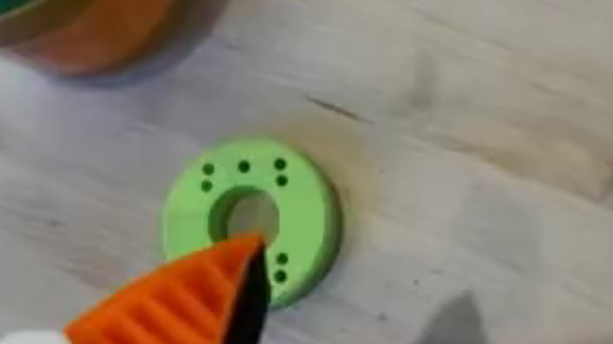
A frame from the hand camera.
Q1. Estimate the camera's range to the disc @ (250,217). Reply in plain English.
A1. Estimated at 16.6 inches.

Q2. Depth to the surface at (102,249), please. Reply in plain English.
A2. 17.7 inches.

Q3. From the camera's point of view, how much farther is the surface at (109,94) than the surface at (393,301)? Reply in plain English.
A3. The surface at (109,94) sits 3.0 inches further back.

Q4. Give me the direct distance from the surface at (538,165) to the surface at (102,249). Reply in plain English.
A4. My estimate is 9.3 inches.

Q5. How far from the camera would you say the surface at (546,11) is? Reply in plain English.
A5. Its depth is about 16.0 inches.

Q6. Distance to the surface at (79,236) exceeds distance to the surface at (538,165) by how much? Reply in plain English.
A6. The surface at (79,236) is farther by 2.6 inches.

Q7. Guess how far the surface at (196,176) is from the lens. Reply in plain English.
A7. The surface at (196,176) sits about 16.6 inches away.

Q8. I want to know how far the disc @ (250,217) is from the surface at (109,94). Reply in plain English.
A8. ~4.5 inches

